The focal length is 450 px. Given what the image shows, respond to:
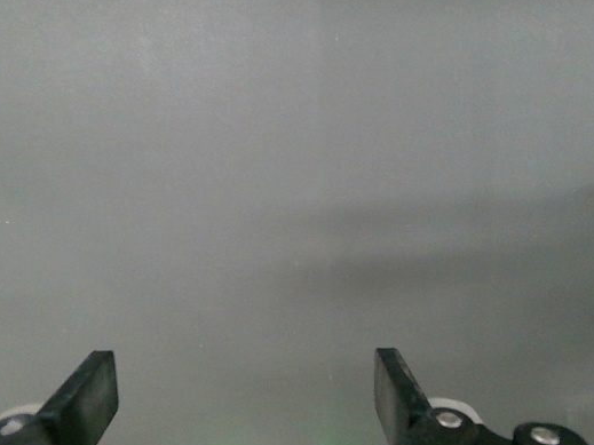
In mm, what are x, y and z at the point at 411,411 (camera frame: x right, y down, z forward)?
(29, 49, 117)

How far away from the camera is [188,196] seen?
0.57 meters

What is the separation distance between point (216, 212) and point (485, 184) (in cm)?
35.3

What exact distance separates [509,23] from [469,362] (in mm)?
456

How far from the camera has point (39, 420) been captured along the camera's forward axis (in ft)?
0.35

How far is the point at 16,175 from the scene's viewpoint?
549 mm

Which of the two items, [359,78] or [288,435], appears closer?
[359,78]

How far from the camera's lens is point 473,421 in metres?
0.11

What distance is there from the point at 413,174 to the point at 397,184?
2.4cm

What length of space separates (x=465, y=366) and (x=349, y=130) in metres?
0.38

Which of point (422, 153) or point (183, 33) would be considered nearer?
point (183, 33)

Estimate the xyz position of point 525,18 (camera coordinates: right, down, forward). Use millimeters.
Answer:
(275, -246, 538)

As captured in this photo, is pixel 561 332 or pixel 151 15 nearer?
pixel 151 15

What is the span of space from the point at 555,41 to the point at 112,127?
55.5 centimetres

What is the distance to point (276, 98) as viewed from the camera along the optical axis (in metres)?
0.54

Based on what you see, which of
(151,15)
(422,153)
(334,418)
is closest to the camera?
(151,15)

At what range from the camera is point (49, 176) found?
1.810 feet

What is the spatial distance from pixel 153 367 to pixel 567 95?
0.66 meters

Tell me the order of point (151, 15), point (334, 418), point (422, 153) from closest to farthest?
point (151, 15) → point (422, 153) → point (334, 418)

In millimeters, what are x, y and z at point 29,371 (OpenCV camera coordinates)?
(-385, 214, 618)

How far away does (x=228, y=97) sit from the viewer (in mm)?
540

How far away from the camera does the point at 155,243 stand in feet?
1.91

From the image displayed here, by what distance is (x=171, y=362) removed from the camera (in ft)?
2.06
